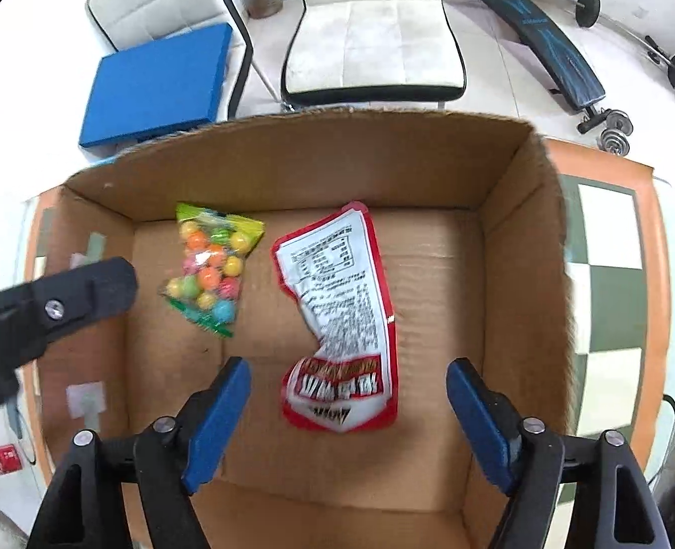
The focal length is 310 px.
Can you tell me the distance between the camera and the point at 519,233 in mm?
158

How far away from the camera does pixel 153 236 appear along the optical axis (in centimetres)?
27.6

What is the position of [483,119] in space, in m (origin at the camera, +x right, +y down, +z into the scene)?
(0.074, -0.079, 0.131)

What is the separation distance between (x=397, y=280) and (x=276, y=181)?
116 mm

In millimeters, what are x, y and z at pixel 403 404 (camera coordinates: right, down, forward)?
(49, 99, 218)

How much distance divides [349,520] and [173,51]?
108.6cm

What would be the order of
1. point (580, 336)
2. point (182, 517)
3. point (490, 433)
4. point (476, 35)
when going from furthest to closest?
point (476, 35) → point (580, 336) → point (490, 433) → point (182, 517)

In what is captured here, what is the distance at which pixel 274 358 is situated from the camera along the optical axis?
0.797ft

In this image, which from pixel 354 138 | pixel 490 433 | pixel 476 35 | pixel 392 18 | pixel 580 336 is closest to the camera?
pixel 490 433

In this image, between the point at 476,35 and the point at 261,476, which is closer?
the point at 261,476

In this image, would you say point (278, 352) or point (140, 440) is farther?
point (278, 352)

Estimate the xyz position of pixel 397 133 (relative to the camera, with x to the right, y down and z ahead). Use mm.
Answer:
(32, -76, 153)

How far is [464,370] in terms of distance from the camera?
99mm

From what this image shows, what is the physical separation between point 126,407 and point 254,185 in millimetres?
271

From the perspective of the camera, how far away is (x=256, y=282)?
0.253 meters

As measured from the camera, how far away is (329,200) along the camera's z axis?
0.238m

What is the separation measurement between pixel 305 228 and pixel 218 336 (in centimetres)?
12.0

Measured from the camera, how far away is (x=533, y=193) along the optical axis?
0.137m

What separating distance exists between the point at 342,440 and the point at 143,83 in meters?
0.981

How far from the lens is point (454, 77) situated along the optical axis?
0.604 m

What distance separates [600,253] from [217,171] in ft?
1.093

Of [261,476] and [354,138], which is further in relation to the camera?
[261,476]

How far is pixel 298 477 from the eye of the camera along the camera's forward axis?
0.734 ft
